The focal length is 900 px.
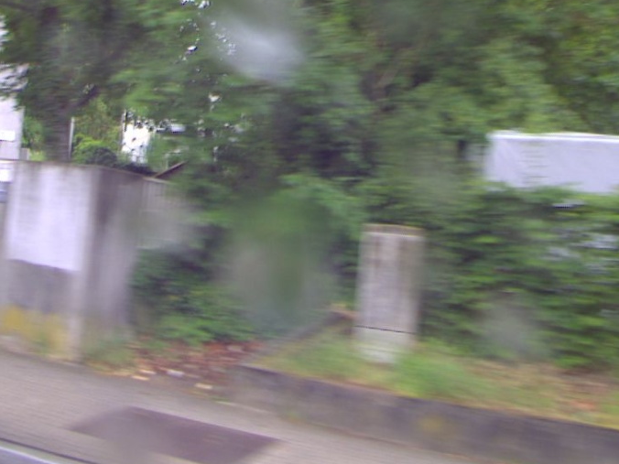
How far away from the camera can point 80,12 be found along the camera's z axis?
411 inches

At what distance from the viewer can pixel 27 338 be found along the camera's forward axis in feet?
28.0

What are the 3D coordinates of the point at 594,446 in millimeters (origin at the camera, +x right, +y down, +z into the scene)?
(1918, 1405, 6491)

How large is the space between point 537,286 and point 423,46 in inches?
186

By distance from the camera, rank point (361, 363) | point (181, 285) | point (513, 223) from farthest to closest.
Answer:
1. point (181, 285)
2. point (513, 223)
3. point (361, 363)

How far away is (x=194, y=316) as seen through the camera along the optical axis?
30.5ft

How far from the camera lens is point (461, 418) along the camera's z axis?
6.65m

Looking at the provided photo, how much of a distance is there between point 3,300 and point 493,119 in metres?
5.67

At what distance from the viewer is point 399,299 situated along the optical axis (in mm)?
7837

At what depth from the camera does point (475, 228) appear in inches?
311

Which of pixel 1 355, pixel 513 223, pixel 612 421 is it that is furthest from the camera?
pixel 1 355

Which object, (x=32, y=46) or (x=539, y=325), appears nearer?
(x=539, y=325)

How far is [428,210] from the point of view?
317 inches

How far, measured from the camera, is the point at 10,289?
28.4 ft

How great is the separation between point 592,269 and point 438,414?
2057 mm

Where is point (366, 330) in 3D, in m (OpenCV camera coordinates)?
(0.47, 0.82, 7.90)

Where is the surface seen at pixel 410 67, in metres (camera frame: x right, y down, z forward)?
(1.32, -2.14, 12.48)

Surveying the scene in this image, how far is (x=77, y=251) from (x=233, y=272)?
1.93 m

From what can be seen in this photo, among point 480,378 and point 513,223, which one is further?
point 513,223

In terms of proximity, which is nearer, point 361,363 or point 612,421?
point 612,421

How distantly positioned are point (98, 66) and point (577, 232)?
7.20 m

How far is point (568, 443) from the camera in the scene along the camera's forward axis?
652 cm

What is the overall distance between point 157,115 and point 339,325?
9.94ft
